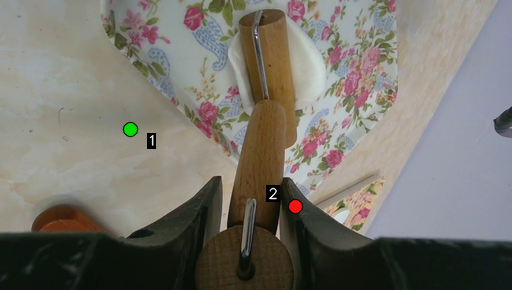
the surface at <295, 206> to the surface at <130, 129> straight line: 12.7 cm
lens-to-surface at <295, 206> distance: 9.9 cm
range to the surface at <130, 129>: 17.3 cm
